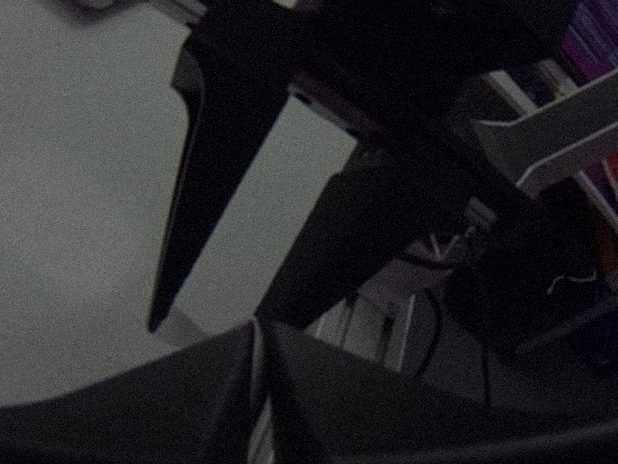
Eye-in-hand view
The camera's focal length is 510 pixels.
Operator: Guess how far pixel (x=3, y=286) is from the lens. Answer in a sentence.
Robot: Relative to the camera, pixel (x=3, y=286) sits at a depth of 26.0 centimeters.
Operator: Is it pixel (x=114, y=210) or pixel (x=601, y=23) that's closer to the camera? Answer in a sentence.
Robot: From the camera's viewpoint, the closer of pixel (x=114, y=210) and pixel (x=601, y=23) is pixel (x=114, y=210).
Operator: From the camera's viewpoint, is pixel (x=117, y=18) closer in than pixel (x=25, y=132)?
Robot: no
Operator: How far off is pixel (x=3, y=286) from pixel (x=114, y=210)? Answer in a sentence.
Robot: Pixel (x=114, y=210) and pixel (x=3, y=286) are 10.1 centimeters apart.
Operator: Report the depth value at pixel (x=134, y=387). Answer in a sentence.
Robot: The camera's distance to pixel (x=134, y=387) comes out to 6.2 centimeters.
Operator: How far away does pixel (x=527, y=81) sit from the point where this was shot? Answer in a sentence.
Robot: The distance from the camera to pixel (x=527, y=81) is 144.9 centimeters.
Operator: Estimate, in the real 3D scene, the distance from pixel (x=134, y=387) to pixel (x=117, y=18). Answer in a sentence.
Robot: Pixel (x=134, y=387) and pixel (x=117, y=18) sit about 46.4 centimeters from each other.
